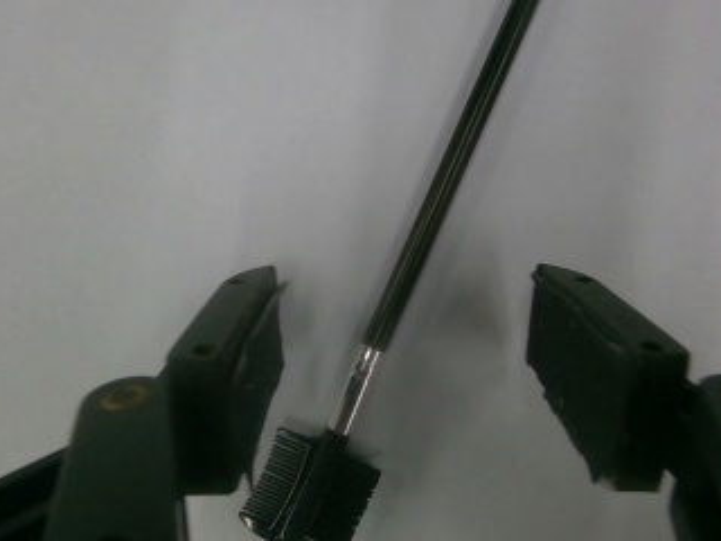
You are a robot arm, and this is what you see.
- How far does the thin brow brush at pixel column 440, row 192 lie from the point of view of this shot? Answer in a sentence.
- Along the camera's viewing axis, the thin brow brush at pixel column 440, row 192 is 11.2 centimeters out.
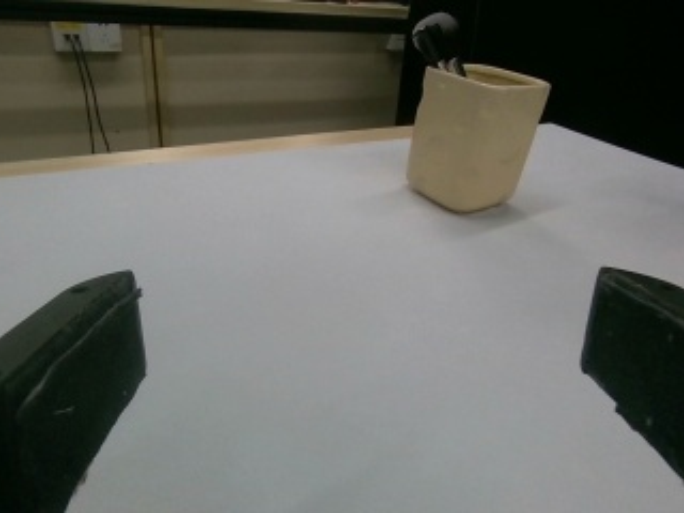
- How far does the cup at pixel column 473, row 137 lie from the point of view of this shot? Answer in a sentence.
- Along the camera's viewing axis, the cup at pixel column 473, row 137 is 36.7 centimeters out.
